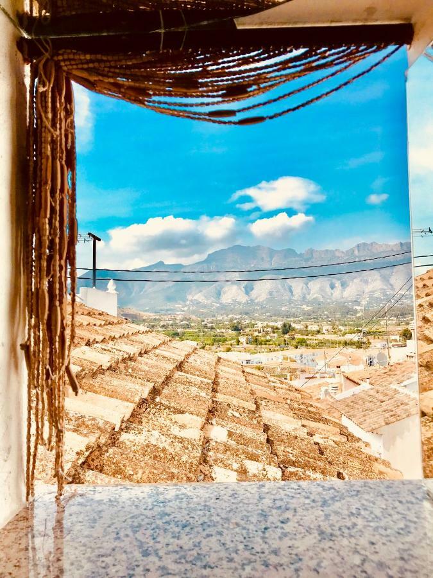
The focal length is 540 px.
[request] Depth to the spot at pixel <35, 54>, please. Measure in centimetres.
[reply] 118.4 centimetres.
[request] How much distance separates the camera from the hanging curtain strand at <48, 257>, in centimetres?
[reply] 118.6 centimetres.
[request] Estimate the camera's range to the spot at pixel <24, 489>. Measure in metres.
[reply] 1.186 metres.
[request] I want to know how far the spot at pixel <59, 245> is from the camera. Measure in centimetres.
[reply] 118.6 centimetres.
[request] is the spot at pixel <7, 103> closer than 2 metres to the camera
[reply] Yes.
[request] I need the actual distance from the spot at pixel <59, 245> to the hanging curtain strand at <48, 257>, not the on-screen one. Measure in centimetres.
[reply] 3.7 centimetres.
